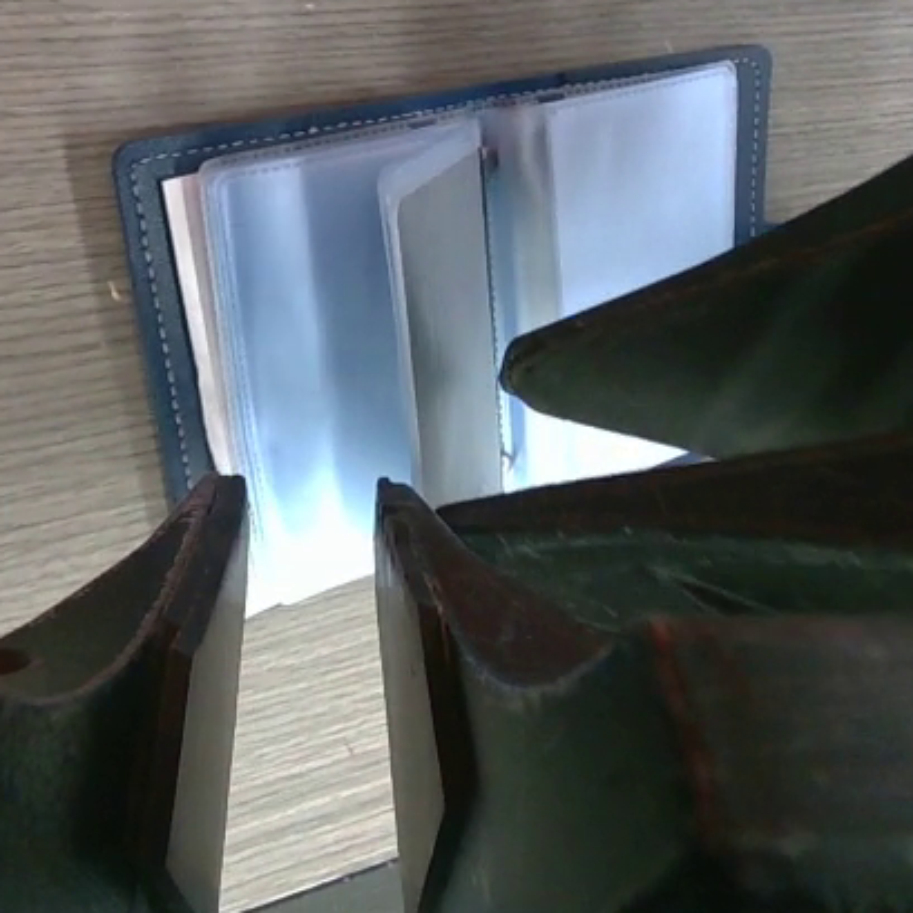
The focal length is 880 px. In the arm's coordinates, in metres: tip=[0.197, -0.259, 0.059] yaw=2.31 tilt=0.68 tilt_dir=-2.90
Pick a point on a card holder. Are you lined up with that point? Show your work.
Card holder: at (342, 266)
Spot straight below the gripper: (243, 433)
Gap right in the picture ~ 0.020 m
Gap up in the picture ~ 0.034 m
Picture right, in the arm's axes = (cos(yaw), sin(yaw)) = (cos(2.31), sin(2.31)) = (-0.674, 0.739)
Picture up, in the arm's axes = (-sin(yaw), cos(yaw)) = (-0.739, -0.674)
Move = gap right * picture right + gap up * picture up = 0.020 * (-0.674, 0.739) + 0.034 * (-0.739, -0.674) = (-0.039, -0.008) m
Target = tip + move = (0.197, -0.259) + (-0.039, -0.008) = (0.158, -0.267) m
Length of the move = sqrt((-0.039)**2 + (-0.008)**2) = 0.040 m
Lined up (within 0.02 m)? 0.040 >= 0.02, so no
